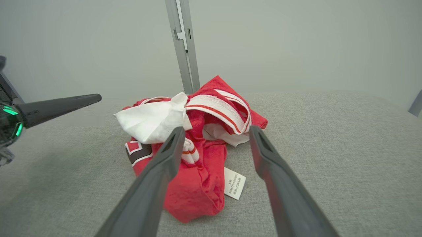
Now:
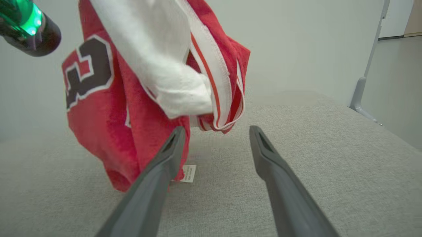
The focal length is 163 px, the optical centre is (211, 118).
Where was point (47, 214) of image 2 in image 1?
[62, 197]
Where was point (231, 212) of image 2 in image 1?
out of view
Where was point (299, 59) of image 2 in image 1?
[357, 55]
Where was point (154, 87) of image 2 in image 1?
moved
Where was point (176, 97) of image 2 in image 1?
moved
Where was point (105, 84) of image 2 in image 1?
moved
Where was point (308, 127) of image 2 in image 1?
[386, 143]
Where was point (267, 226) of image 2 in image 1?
out of view
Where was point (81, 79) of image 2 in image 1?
moved
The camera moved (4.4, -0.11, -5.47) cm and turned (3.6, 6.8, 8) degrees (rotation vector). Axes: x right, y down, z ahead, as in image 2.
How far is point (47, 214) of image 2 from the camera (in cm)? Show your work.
Match in image 1: (62, 197)
Lens distortion: too large to triangulate
Depth by eye ≈ 21.7 cm
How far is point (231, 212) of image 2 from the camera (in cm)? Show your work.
Match in image 1: out of view, so can't triangulate
Depth by eye ≈ 19.3 cm
